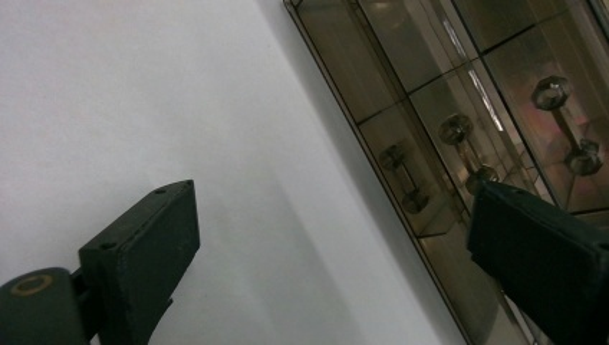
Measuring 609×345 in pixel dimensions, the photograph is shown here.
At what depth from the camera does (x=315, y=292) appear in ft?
0.425

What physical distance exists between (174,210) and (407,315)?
130 mm

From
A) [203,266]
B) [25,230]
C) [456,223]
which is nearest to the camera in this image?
[25,230]

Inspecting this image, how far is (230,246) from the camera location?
115 mm

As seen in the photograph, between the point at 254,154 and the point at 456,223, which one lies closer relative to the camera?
the point at 254,154

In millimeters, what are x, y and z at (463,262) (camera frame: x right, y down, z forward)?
(83, 47, 162)

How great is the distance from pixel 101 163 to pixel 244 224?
2.06 inches

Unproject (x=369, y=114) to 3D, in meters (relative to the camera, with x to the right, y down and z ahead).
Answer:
(0.034, -0.030, 0.161)

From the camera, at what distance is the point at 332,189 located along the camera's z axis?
5.97 inches

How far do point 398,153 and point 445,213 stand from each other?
38 mm

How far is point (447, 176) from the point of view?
5.69 inches

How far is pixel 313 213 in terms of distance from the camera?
0.462 feet

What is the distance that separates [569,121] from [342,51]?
3.88 inches

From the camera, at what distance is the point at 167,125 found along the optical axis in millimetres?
114

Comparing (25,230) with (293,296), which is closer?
(25,230)

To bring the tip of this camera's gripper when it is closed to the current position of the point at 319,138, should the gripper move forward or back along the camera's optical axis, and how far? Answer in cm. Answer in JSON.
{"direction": "forward", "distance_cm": 4.4}

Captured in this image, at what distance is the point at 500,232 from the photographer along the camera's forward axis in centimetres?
7.6

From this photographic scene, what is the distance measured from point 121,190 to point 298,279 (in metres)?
0.073

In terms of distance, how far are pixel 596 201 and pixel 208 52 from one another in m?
0.160

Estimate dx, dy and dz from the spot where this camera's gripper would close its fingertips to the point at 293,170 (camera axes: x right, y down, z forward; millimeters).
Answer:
(-13, -7, 29)

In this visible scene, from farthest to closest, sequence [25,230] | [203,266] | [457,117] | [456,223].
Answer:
1. [456,223]
2. [457,117]
3. [203,266]
4. [25,230]

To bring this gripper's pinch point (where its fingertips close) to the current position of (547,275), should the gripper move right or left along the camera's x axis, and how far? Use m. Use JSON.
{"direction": "right", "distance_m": 0.041}

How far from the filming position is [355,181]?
162 millimetres

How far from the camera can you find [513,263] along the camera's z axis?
7.3cm

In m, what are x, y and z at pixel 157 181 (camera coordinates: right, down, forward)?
(-0.050, 0.003, 0.107)

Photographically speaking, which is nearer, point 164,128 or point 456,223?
point 164,128

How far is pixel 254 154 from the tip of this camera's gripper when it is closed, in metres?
0.038
